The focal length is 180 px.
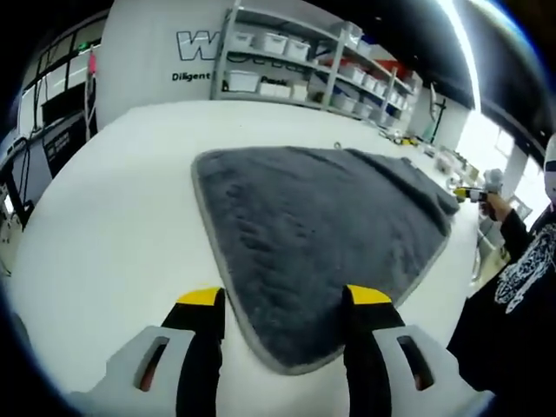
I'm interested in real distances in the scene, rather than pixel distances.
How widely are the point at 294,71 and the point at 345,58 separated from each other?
107.1 centimetres

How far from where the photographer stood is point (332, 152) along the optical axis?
1.349 ft

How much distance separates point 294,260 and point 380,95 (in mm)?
3805

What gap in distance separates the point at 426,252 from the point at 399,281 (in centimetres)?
9.4

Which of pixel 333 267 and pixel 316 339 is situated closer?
pixel 316 339

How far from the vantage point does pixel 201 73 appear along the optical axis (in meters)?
1.776

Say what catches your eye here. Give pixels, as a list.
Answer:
- broad white table [113, 234]

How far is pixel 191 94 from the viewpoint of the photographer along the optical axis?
1.919 metres

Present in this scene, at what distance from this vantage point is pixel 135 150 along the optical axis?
0.258 metres

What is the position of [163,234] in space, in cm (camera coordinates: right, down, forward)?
(-10.7, 2.4, 14.2)

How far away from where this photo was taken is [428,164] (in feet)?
2.676

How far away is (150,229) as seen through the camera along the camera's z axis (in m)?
0.141

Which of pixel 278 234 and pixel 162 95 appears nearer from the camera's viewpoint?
pixel 278 234

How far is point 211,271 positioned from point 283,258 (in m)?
0.060

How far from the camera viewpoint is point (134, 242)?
125 mm

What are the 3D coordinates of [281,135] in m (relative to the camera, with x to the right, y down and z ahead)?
(0.001, -0.186, 0.445)

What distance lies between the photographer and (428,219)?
10.67 inches

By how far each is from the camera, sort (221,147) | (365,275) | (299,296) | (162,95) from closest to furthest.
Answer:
(299,296) < (365,275) < (221,147) < (162,95)
